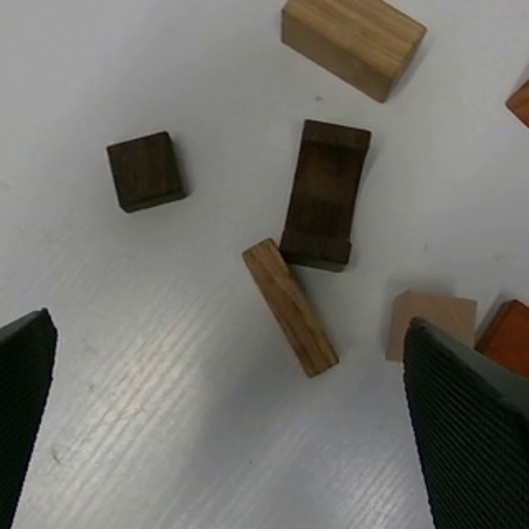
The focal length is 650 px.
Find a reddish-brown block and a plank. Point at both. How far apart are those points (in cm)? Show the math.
Reddish-brown block: pixel (523, 341), depth ≈ 27.9 cm
Plank: pixel (288, 303), depth ≈ 26.8 cm
Gap across the image ≈ 10.4 cm
Depth gap = 27.9 − 26.8 = 1.1 cm
Total distance = √(gap across the image² + depth gap²) = √(10.4² + 1.1²) = 10.5 cm
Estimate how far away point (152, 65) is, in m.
0.318
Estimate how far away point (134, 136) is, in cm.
31.3
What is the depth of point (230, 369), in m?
0.294
